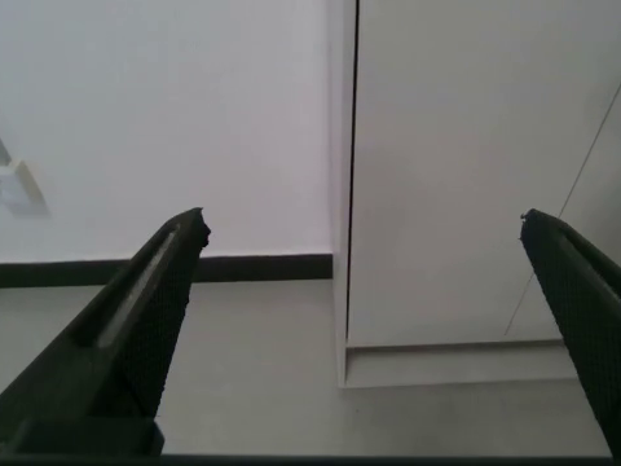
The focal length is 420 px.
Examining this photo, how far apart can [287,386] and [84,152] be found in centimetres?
47.5

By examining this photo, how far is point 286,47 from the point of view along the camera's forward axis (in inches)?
22.10

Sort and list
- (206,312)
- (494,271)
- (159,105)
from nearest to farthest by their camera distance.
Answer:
(494,271), (159,105), (206,312)

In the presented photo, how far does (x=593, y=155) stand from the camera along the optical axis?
1.271ft

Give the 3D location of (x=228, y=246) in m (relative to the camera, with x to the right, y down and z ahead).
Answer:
(-0.145, 0.024, 0.767)

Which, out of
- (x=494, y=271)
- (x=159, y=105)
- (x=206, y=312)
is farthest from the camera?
(x=206, y=312)

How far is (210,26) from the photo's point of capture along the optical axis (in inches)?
21.64

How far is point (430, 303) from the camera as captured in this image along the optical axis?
53.9 centimetres

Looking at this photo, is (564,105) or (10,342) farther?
(10,342)

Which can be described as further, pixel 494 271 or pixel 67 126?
pixel 67 126

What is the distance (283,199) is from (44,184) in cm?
37.6

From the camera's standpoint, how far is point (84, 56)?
570mm

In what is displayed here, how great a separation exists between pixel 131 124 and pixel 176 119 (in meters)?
0.07

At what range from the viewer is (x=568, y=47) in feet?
1.10

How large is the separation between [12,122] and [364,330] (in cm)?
58.0

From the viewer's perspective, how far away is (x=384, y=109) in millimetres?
363

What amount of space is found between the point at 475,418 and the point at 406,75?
532mm

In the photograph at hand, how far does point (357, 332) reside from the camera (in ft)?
1.87

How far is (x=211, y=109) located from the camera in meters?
0.61

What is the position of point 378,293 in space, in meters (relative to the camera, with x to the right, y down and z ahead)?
(0.085, 0.074, 0.518)

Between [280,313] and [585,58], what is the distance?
586 mm

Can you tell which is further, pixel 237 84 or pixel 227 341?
pixel 227 341

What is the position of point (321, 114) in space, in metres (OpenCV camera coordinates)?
(0.017, -0.171, 0.613)
